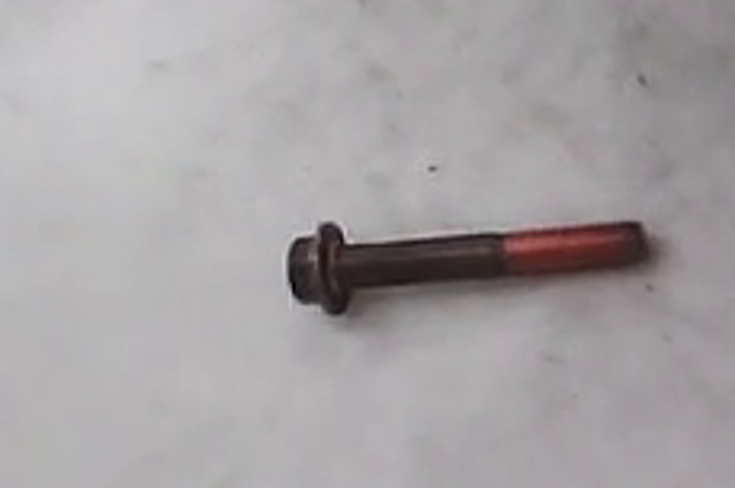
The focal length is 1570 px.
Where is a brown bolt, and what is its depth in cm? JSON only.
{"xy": [332, 268], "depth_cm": 34.4}
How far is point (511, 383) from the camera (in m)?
0.325
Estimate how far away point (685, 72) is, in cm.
33.3
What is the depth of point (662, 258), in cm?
32.0
